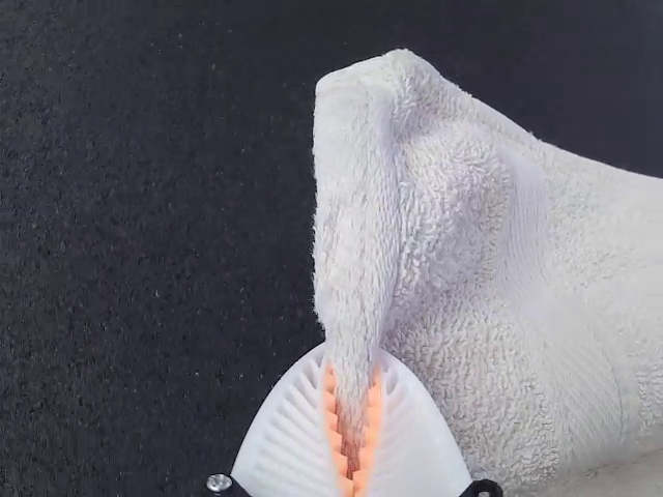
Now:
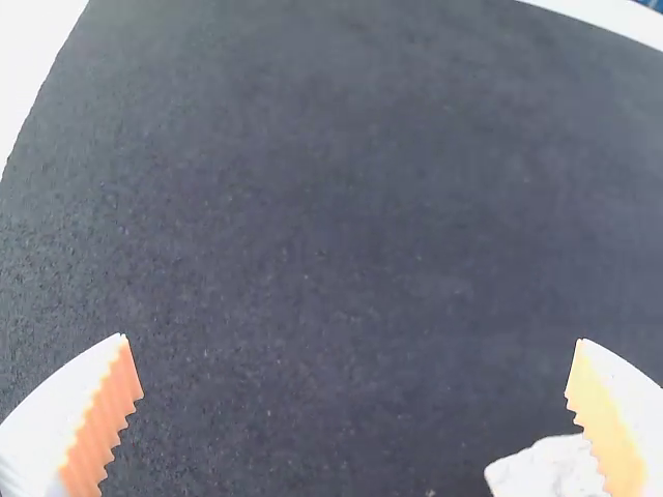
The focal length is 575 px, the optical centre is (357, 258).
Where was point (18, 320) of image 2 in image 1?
out of view
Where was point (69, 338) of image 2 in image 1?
out of view
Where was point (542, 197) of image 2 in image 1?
out of view
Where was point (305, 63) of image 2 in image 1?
out of view
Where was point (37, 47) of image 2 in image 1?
out of view
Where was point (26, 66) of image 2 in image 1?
out of view
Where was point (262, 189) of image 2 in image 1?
out of view
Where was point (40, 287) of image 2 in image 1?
out of view
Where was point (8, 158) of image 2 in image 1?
out of view
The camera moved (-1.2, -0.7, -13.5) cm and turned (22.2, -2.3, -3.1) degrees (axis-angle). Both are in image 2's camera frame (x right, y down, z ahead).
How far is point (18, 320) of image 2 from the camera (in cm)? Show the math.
Match in image 1: out of view, so can't triangulate
Depth by eye: about 28.0 cm
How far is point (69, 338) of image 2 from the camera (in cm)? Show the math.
Match in image 1: out of view, so can't triangulate
Depth by eye: about 28.5 cm
